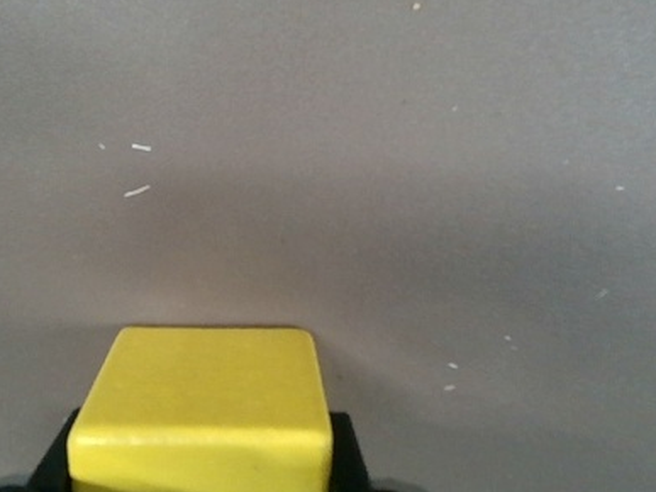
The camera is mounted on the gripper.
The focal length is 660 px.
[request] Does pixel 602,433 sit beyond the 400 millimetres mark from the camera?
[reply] no
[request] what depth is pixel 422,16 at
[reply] roughly 152 millimetres
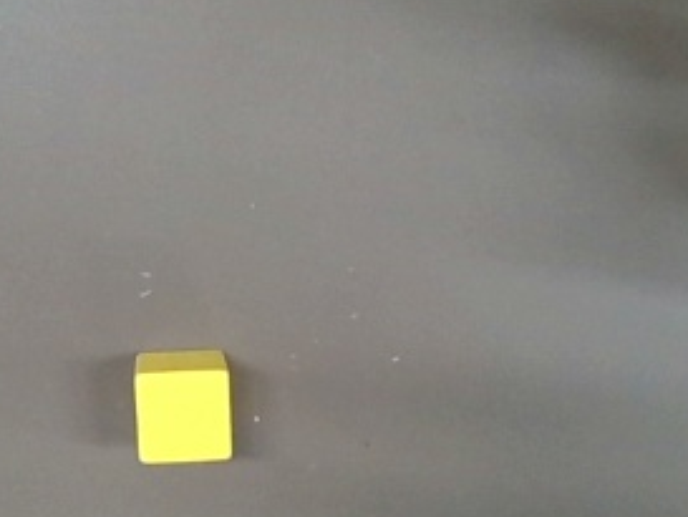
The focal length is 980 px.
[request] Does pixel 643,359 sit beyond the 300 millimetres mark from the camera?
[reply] yes
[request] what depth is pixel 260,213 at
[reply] roughly 555 millimetres
